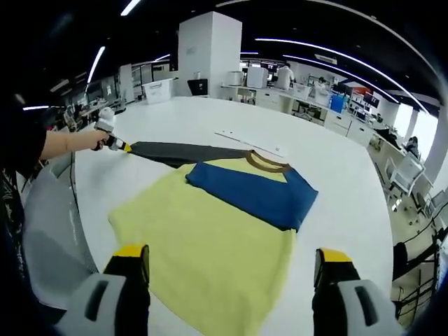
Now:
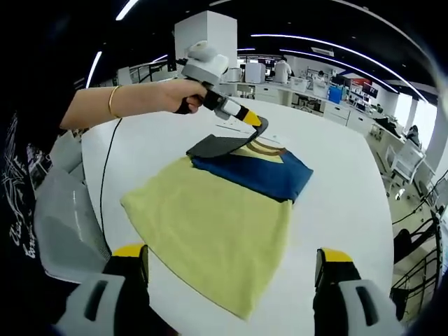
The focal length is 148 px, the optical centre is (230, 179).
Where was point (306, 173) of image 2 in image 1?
[311, 195]
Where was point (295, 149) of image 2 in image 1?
[298, 165]
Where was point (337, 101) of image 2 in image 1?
[339, 110]
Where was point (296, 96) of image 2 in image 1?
[297, 102]
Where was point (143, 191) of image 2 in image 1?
[131, 208]
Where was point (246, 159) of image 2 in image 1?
[246, 177]
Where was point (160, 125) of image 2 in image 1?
[156, 129]
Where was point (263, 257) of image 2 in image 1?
[260, 293]
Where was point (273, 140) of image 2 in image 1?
[275, 153]
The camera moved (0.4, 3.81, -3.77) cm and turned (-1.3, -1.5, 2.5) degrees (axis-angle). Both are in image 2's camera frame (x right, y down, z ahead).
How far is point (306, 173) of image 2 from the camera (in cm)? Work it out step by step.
In image 1: (311, 195)
Lens distortion: too large to triangulate
Depth by eye: about 35.3 cm
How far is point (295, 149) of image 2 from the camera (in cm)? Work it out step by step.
In image 1: (298, 165)
Lens distortion: too large to triangulate
Depth by eye: about 45.8 cm
